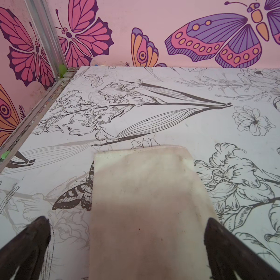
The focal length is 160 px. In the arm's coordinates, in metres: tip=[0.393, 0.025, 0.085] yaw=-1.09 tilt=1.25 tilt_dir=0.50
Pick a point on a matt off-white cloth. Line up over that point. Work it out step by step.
Matt off-white cloth: at (143, 206)
Spot straight below the gripper: (131, 251)
Offset right in the picture ≈ 0.012 m
Offset up in the picture ≈ 0.036 m
Picture right, in the arm's axes = (cos(yaw), sin(yaw)) = (cos(-1.09), sin(-1.09)) = (0.462, -0.887)
Picture up, in the arm's axes = (-sin(yaw), cos(yaw)) = (0.887, 0.462)
Move = offset right × picture right + offset up × picture up = 0.012 × (0.462, -0.887) + 0.036 × (0.887, 0.462) = (0.037, 0.006) m
Target = tip + move = (0.393, 0.025) + (0.037, 0.006) = (0.430, 0.031) m
Distance to move = √(0.037² + 0.006²) = 0.037 m
Lined up before the move (within 0.02 m)? 0.037 ≥ 0.02, so no
